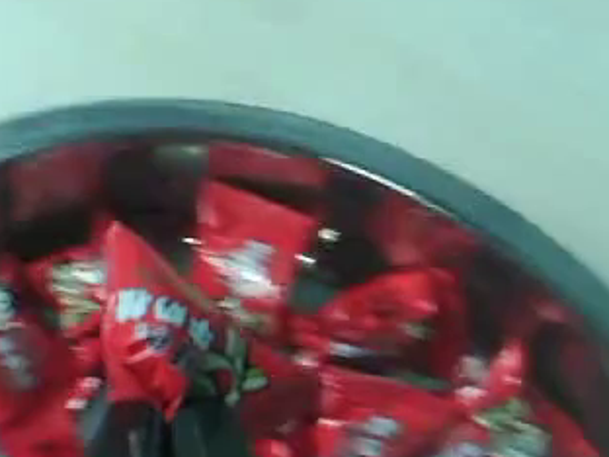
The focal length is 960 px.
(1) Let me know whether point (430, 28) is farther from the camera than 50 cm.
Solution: No.
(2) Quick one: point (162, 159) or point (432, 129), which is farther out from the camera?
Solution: Point (432, 129).
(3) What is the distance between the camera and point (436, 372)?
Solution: 22.4 cm.
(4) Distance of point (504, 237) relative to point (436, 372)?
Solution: 4.0 cm.
